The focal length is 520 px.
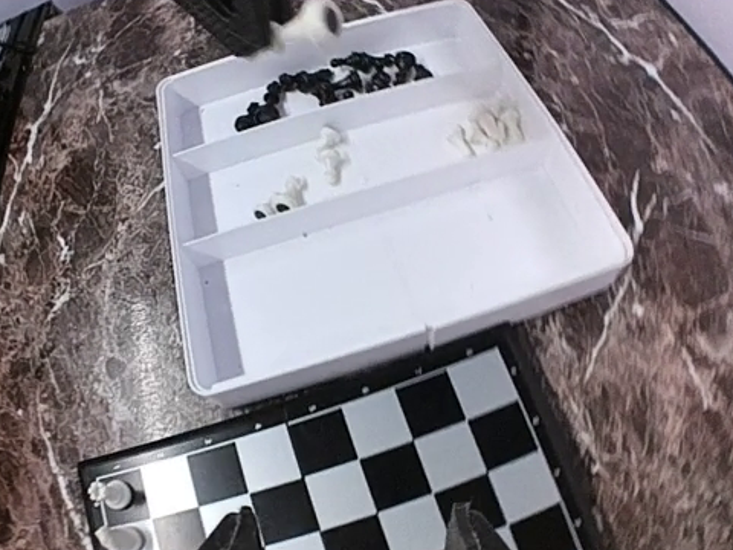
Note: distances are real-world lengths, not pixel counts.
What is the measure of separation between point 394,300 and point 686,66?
369 mm

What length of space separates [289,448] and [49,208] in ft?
0.984

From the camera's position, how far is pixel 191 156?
14.29 inches

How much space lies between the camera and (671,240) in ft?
1.095

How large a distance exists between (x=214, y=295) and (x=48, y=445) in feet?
0.531

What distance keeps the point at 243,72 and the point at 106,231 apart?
17.1 centimetres

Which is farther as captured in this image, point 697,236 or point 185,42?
point 185,42

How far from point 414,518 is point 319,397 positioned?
86 millimetres

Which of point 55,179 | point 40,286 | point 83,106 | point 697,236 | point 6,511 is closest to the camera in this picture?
point 6,511

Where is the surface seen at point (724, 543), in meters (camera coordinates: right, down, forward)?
(0.222, 0.165, 0.242)

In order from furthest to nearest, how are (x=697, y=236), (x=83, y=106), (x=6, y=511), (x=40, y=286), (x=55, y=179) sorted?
1. (x=83, y=106)
2. (x=55, y=179)
3. (x=40, y=286)
4. (x=697, y=236)
5. (x=6, y=511)

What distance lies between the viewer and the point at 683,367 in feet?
0.964

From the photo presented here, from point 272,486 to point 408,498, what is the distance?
0.246 ft

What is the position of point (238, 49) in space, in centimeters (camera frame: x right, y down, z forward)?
(-4.7, -8.4, 17.9)

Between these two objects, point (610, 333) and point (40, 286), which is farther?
point (40, 286)

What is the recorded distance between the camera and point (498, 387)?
28.6cm

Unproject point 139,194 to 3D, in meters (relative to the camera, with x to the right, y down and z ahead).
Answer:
(-0.181, -0.064, 0.388)

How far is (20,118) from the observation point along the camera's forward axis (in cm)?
45.4

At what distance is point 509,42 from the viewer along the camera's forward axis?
43.2 cm

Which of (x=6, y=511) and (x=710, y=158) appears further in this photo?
(x=710, y=158)

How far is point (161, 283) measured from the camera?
1.152ft

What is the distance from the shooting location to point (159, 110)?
0.372 m

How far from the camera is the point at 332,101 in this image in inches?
15.70
